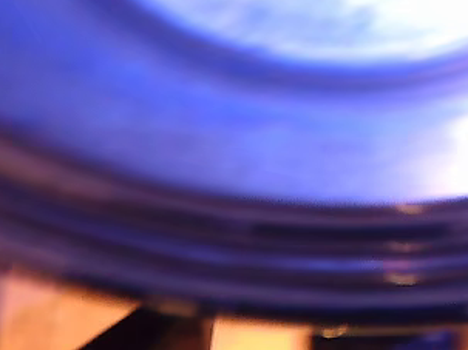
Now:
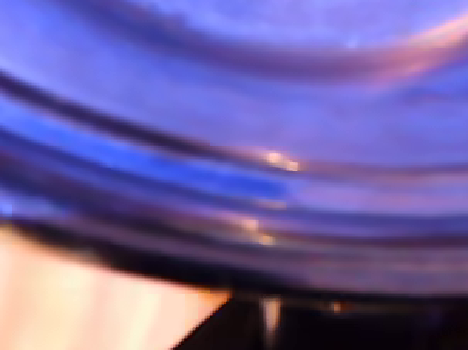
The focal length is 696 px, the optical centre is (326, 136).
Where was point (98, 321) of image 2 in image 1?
out of view
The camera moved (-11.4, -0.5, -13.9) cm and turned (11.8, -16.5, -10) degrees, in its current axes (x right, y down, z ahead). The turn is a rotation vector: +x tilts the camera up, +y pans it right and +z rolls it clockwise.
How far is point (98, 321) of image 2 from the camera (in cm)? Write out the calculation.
In image 1: out of view, so can't triangulate
Estimated depth ≈ 28.3 cm
